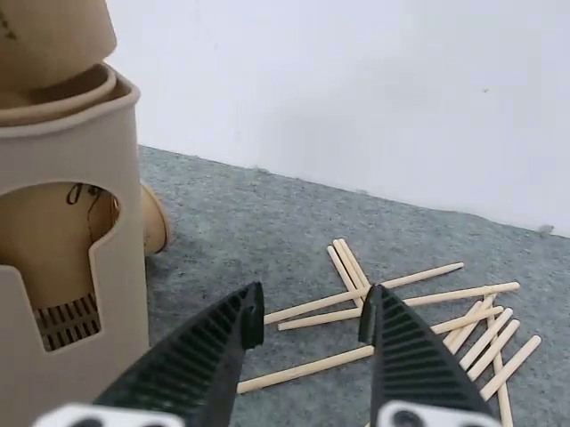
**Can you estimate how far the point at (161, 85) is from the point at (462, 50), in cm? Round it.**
About 32 cm.

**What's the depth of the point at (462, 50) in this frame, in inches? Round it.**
About 15 in.

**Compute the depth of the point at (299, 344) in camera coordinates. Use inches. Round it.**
About 10 in.

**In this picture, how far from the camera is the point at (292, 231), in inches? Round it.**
About 15 in.

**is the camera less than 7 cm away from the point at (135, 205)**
No.

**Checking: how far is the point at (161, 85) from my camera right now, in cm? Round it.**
About 46 cm.

